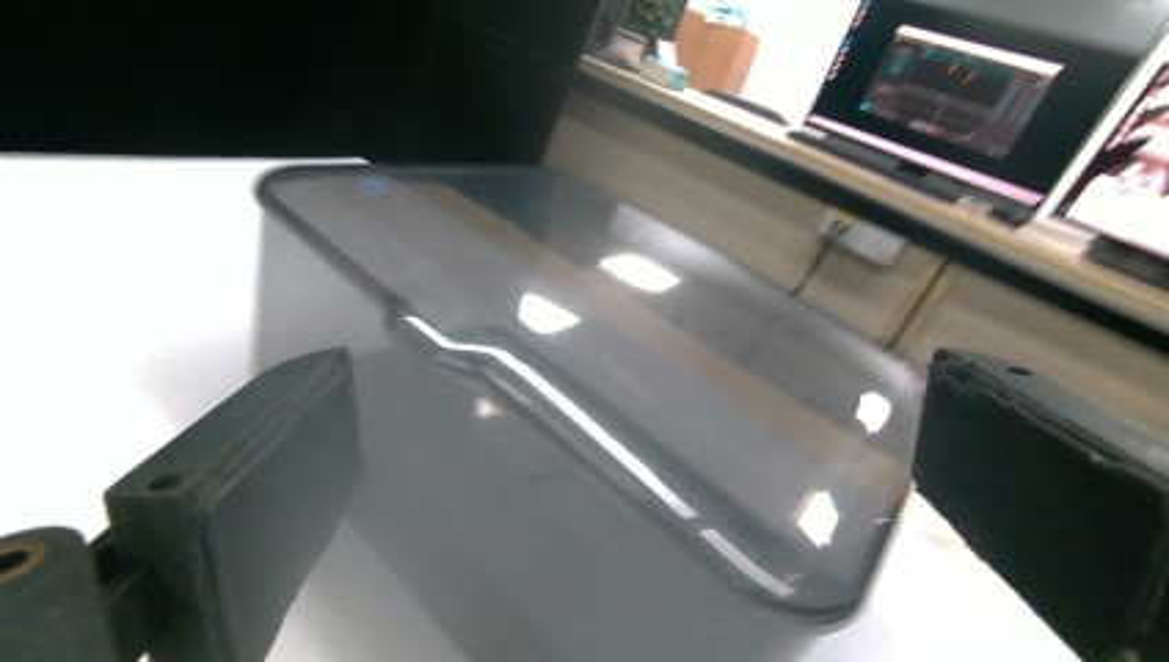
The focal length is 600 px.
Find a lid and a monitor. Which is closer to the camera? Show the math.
Lid: at (428, 230), depth ≈ 21.5 cm
Monitor: at (963, 100), depth ≈ 144.1 cm
Comparison: 21.5 < 144.1
Closer: lid
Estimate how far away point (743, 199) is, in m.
1.438
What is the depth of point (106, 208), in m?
0.352
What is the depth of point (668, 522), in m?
0.131
